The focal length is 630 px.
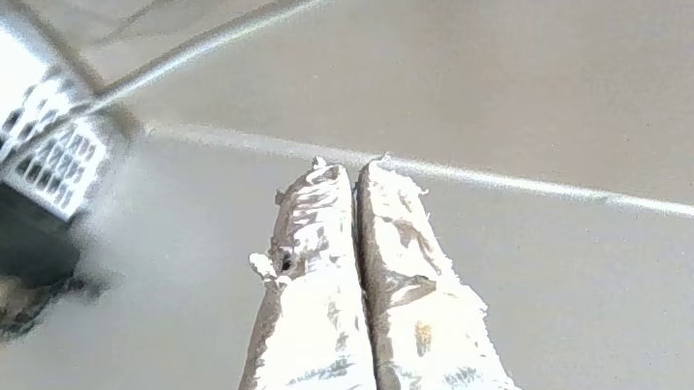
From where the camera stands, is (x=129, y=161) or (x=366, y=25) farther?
(x=129, y=161)

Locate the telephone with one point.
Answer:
(16,133)

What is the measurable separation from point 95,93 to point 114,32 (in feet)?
0.29

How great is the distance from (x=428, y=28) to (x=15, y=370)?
1.472 feet

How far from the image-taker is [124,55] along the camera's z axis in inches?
18.29

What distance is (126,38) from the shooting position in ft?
1.45

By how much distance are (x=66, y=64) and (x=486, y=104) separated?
31.9cm

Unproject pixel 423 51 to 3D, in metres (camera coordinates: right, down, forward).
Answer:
(0.044, -0.084, 0.377)

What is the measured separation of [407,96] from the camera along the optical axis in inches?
16.67

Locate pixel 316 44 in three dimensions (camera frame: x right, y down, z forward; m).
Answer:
(-0.020, -0.094, 0.397)

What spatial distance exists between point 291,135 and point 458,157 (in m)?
0.14

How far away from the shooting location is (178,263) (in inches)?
21.15

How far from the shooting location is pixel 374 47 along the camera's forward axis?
1.269 ft

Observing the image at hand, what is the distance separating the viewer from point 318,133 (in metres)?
0.50

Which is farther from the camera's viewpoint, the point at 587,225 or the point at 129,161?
the point at 129,161

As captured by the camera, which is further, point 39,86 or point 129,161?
point 129,161

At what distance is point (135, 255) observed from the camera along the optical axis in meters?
0.55

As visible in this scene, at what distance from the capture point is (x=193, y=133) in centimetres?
56.4
